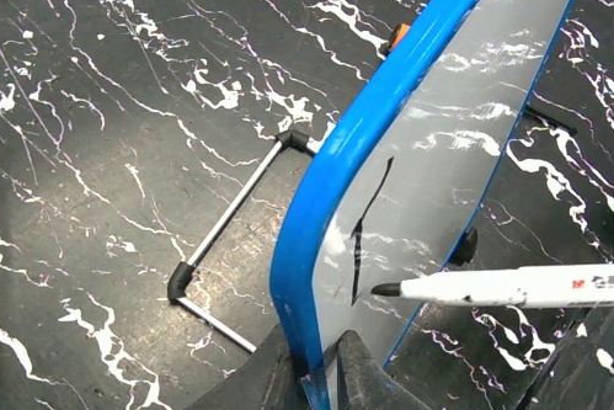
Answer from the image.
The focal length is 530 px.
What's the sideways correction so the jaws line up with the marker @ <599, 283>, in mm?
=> About 67 mm right.
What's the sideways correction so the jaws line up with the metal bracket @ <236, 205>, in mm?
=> About 60 mm left.
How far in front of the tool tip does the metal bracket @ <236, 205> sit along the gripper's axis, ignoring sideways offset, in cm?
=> 19.9 cm or so.
